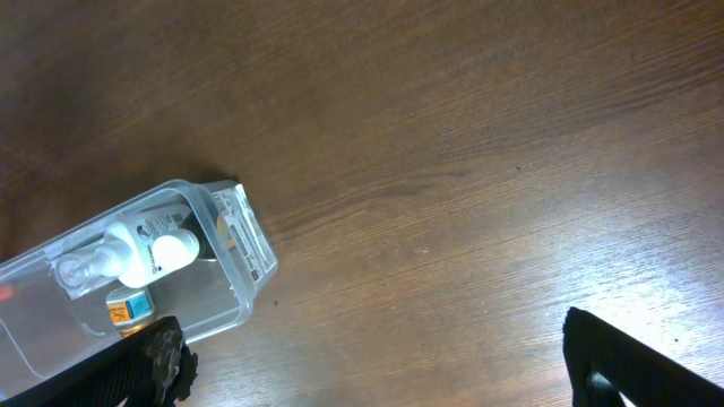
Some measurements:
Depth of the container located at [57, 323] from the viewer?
47.5 cm.
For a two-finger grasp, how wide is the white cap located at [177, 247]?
3.6 cm.
